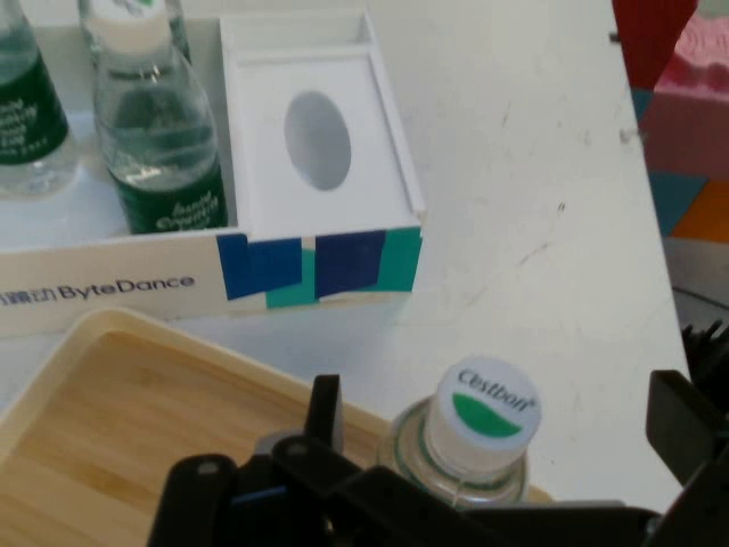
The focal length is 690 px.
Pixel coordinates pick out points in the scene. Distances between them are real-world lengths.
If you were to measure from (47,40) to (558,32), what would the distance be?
427mm

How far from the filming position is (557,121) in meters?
0.56

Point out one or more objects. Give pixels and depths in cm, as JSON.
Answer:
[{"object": "box", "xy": [319, 268], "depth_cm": 41.4}, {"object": "tray", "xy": [127, 422], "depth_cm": 39.1}]

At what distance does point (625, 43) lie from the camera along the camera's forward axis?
35.88 inches

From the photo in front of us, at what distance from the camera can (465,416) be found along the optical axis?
226mm

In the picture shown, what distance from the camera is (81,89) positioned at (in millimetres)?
514

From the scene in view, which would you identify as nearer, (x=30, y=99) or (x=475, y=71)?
(x=30, y=99)

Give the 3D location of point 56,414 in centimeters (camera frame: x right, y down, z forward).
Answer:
(-17.4, 8.0, 39.1)

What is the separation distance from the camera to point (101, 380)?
1.327ft

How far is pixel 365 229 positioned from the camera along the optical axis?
0.39 metres

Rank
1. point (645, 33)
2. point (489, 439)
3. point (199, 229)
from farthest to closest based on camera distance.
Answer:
1. point (645, 33)
2. point (199, 229)
3. point (489, 439)

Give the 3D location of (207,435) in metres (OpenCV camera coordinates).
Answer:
(-0.088, 0.092, 0.388)

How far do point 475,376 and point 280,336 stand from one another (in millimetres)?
218

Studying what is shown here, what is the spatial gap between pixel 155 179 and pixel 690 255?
3.458 ft

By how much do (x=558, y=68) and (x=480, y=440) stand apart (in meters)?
0.46

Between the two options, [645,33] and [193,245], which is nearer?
[193,245]

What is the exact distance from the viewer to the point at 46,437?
1.256 ft

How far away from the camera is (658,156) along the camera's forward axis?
1043 millimetres
